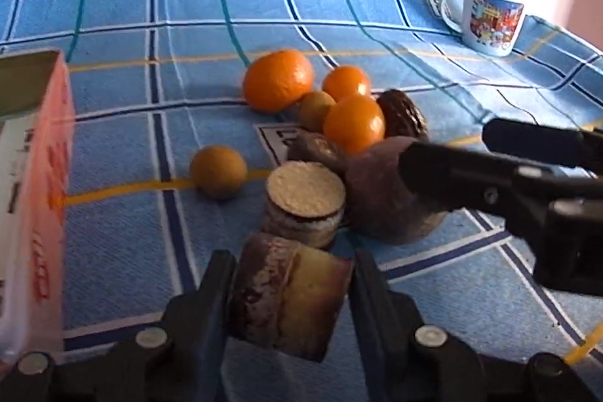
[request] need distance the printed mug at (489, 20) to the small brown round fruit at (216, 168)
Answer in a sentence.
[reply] The distance from the printed mug at (489, 20) to the small brown round fruit at (216, 168) is 42.5 centimeters.
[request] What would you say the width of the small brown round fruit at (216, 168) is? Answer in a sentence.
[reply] The span of the small brown round fruit at (216, 168) from edge to edge is 2.6 centimeters.
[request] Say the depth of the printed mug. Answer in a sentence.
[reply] The photo places the printed mug at a depth of 44.0 centimeters.
